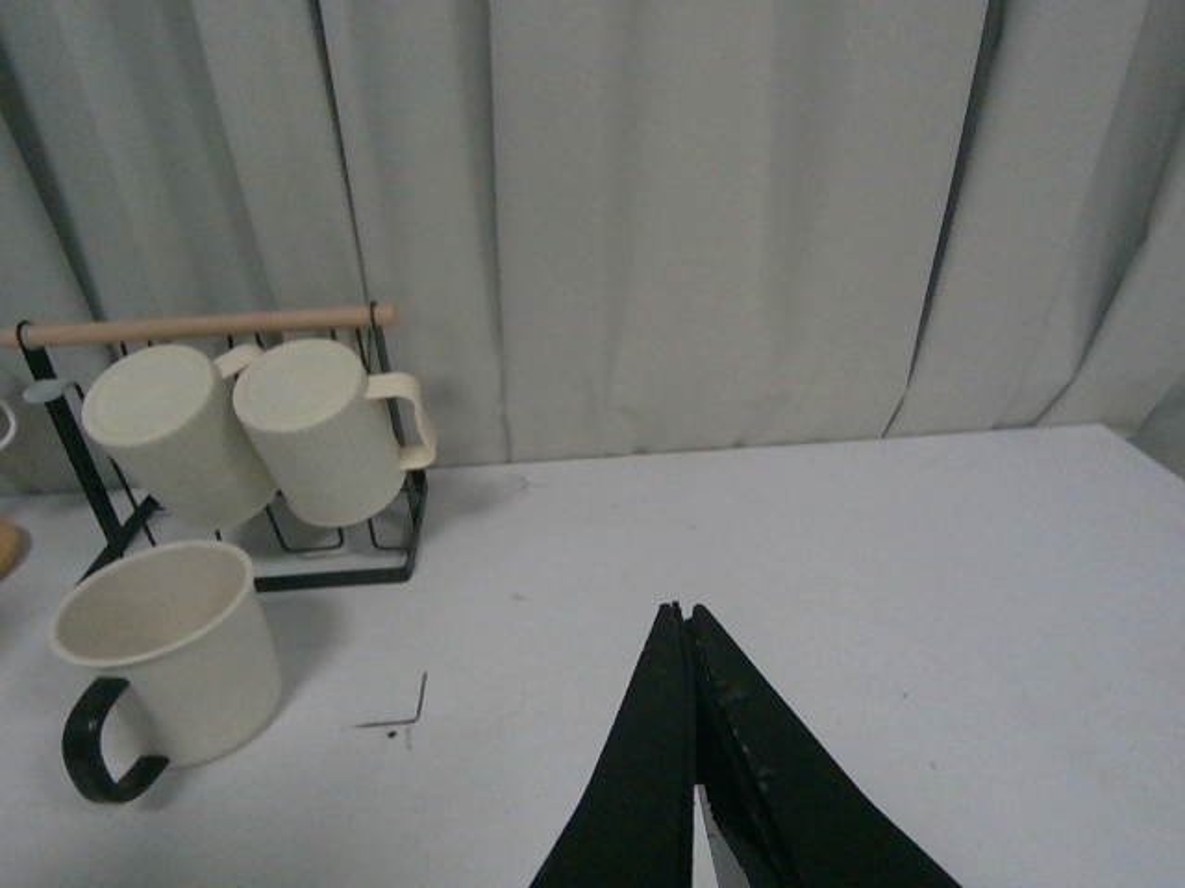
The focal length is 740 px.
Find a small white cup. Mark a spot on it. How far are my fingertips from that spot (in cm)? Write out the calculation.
Where the fingertips would meet: pixel (651, 618), depth ≈ 10.0 cm
Small white cup: pixel (158, 411), depth ≈ 41.6 cm
Forward = object depth - fingertip depth = 41.6 - 10.0 = 31.6 cm
Right of the fingertips ≈ -25.5 cm
Down from the fingertips ≈ -4.6 cm
Straight-line distance = sqrt(forward^2 + right^2 + down^2) = sqrt(31.6^2 + (-25.5)^2 + (-4.6)^2) = 40.9 cm
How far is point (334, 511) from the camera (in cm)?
47.2
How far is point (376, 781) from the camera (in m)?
0.38
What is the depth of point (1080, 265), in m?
0.57
